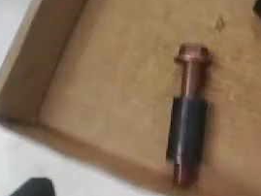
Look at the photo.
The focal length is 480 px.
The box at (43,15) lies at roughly 24.3cm from the camera.
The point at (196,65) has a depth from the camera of 24.7cm.
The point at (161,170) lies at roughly 25.2cm from the camera.
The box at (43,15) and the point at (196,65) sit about 8.2cm from each other.
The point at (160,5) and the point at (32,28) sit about 7.3cm from each other.
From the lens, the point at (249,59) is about 25.3cm away.
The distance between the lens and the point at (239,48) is 25.5cm.
